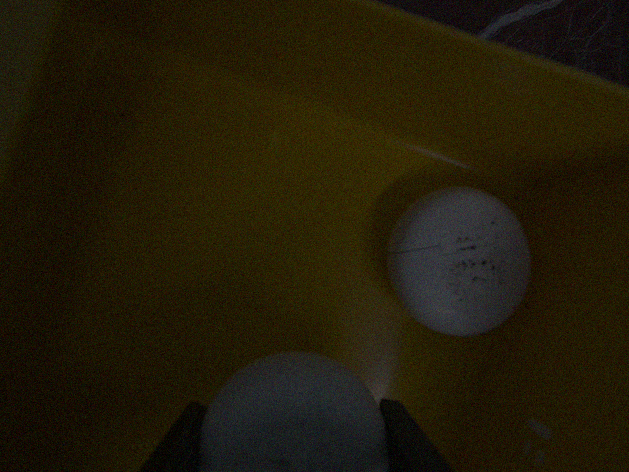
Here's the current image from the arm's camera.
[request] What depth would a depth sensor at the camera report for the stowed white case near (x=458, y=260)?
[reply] 11.3 cm from the camera.
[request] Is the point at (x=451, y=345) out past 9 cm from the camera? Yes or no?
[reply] Yes.
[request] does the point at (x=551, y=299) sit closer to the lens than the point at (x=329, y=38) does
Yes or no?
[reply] No.
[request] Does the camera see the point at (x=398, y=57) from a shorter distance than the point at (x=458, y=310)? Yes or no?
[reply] Yes.
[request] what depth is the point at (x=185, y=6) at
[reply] Roughly 9.6 cm.
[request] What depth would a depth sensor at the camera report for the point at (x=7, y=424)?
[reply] Roughly 12.0 cm from the viewpoint.
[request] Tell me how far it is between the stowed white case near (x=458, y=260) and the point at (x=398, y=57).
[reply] Roughly 6.3 cm in a straight line.
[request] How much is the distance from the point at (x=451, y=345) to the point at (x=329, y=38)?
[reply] approx 11.2 cm
